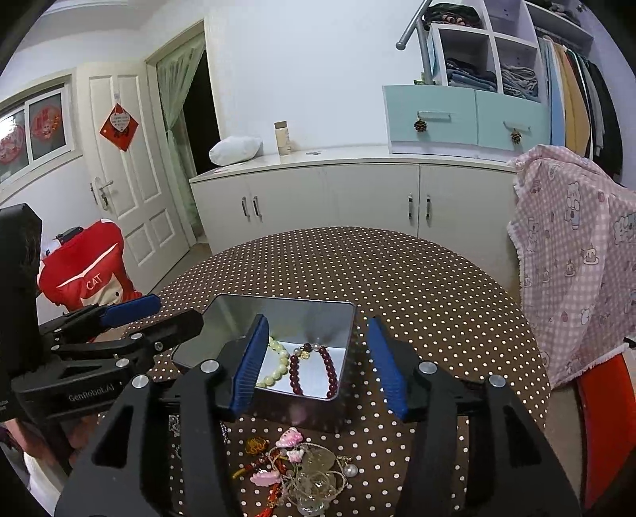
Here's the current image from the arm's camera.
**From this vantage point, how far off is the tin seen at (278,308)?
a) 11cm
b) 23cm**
b

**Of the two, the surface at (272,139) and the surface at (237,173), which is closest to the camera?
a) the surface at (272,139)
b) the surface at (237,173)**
b

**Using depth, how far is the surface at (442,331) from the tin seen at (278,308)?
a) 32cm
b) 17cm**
b

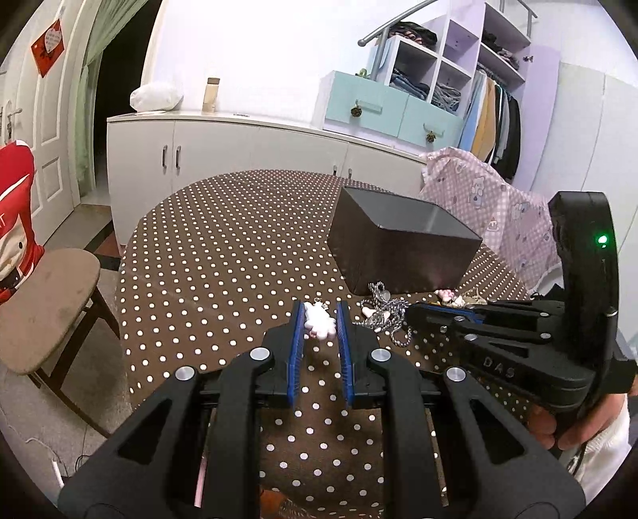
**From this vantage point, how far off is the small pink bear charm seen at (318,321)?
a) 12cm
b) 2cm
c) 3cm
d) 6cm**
a

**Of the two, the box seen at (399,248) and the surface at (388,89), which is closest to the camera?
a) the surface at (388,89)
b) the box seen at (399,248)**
b

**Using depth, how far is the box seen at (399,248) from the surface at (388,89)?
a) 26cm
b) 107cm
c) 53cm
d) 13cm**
b

